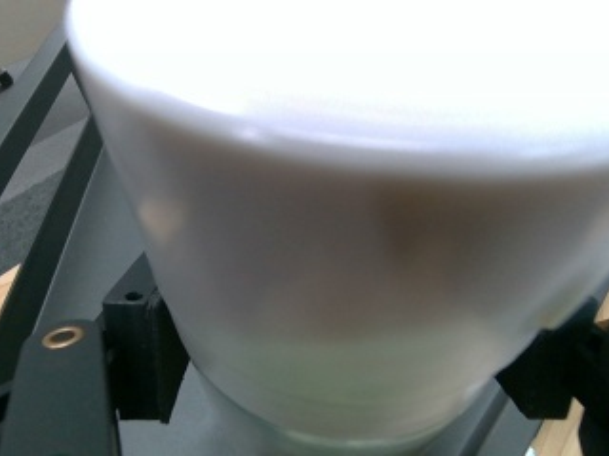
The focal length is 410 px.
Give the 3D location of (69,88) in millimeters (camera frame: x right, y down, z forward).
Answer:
(-927, -552, 1572)

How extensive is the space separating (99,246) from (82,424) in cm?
15.0

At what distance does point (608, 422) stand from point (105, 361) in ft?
0.259

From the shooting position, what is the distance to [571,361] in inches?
3.00

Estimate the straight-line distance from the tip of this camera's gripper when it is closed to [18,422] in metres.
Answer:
0.077

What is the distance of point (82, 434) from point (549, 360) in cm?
7.7

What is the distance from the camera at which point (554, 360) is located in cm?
7.7

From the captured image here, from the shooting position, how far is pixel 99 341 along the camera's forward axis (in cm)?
6.6

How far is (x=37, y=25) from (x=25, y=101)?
1.159m

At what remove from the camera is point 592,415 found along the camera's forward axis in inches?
2.77

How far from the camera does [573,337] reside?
7.6 centimetres

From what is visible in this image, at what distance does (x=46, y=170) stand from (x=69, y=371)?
4.754 feet

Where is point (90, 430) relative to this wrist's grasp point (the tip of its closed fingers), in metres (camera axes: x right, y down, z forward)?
(-0.030, 0.018, -0.064)

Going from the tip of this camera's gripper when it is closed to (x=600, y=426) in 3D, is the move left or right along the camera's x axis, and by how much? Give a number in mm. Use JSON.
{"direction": "right", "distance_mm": 44}

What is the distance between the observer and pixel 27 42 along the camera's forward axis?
1.070m

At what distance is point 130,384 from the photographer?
0.244 feet

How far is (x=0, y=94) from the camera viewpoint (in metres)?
1.558

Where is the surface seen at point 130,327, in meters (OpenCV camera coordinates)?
(-0.031, 0.018, 0.072)

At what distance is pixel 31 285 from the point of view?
0.163 m

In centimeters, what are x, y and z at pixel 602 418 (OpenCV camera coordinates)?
(4.7, 3.1, 6.8)
